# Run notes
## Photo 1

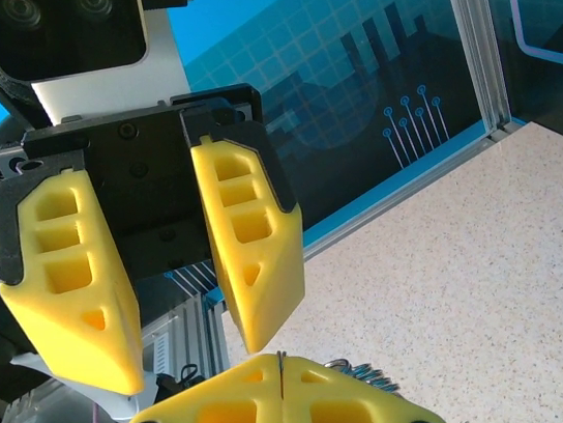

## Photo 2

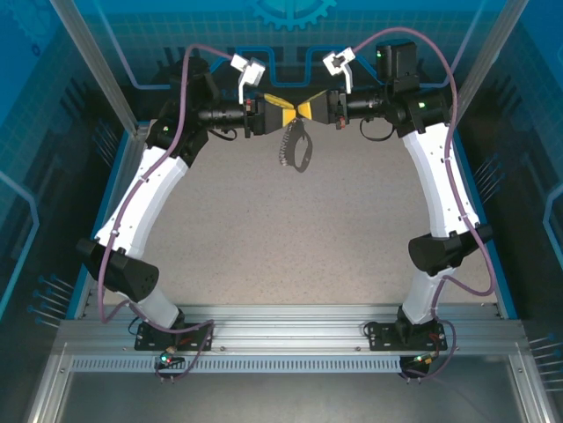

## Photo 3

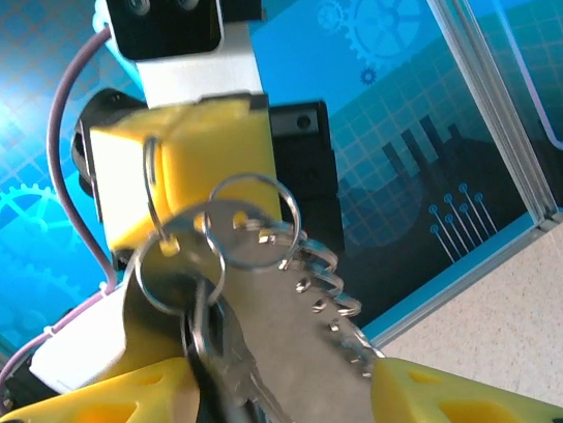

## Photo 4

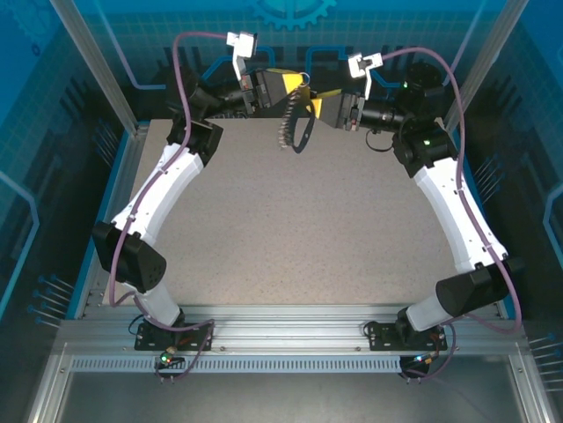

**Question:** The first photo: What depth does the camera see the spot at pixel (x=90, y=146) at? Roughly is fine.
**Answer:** 138 mm

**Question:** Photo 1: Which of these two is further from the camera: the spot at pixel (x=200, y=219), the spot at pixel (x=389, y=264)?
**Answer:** the spot at pixel (x=389, y=264)

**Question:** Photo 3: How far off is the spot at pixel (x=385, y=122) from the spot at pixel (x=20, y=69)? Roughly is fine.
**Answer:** 622 mm

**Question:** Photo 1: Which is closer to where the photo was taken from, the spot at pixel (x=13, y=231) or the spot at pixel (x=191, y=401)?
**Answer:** the spot at pixel (x=191, y=401)

